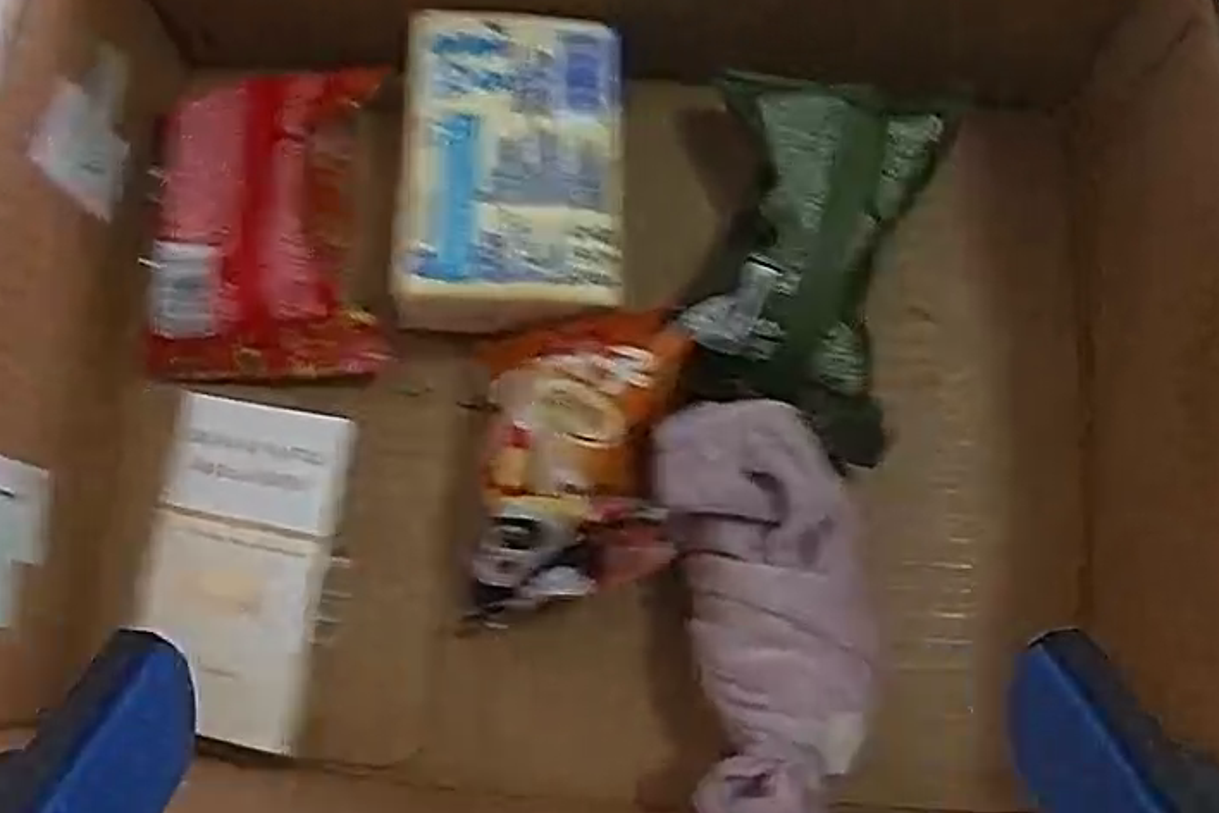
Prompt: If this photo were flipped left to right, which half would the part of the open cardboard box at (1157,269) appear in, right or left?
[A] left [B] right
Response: [A] left

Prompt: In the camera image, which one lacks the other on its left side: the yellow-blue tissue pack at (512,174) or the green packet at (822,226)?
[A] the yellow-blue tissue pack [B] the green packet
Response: [A] the yellow-blue tissue pack

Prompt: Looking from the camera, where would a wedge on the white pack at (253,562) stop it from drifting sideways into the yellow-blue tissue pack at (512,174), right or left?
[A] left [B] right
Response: [B] right

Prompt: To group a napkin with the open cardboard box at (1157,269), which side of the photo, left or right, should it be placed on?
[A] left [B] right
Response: [B] right

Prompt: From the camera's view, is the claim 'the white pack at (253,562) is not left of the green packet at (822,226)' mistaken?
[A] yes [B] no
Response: [A] yes

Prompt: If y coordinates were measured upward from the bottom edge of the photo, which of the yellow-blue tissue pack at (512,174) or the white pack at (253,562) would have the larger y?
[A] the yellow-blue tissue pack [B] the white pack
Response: [A] the yellow-blue tissue pack

